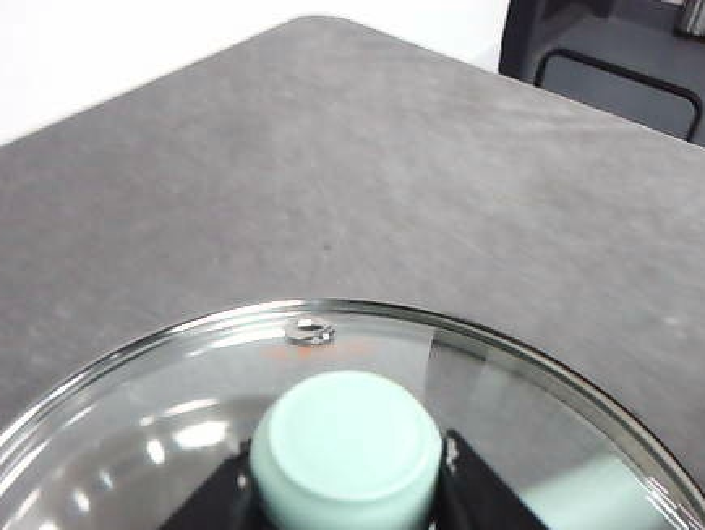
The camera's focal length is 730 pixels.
Between the spot at x=321, y=107 and the spot at x=136, y=185, the one lying at greater depth is the spot at x=321, y=107.
From the viewpoint of this photo, the spot at x=290, y=195 is 60.4 centimetres away.
For the spot at x=485, y=443 versus the spot at x=128, y=20, closer to the camera is the spot at x=485, y=443.
